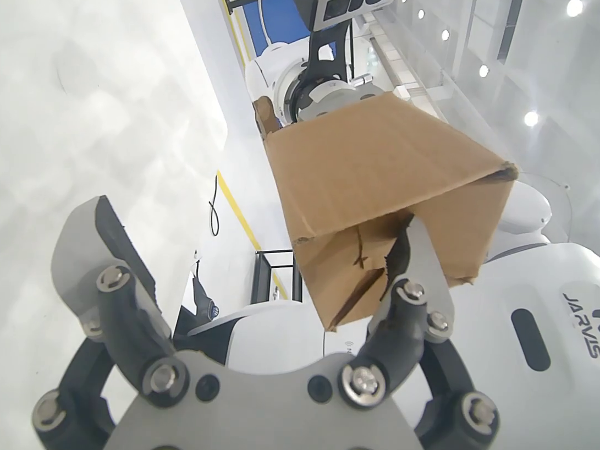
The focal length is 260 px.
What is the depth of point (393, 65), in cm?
577.8
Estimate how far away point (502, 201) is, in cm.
9.5
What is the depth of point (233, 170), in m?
2.278
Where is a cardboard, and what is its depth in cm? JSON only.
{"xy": [352, 170], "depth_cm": 10.9}
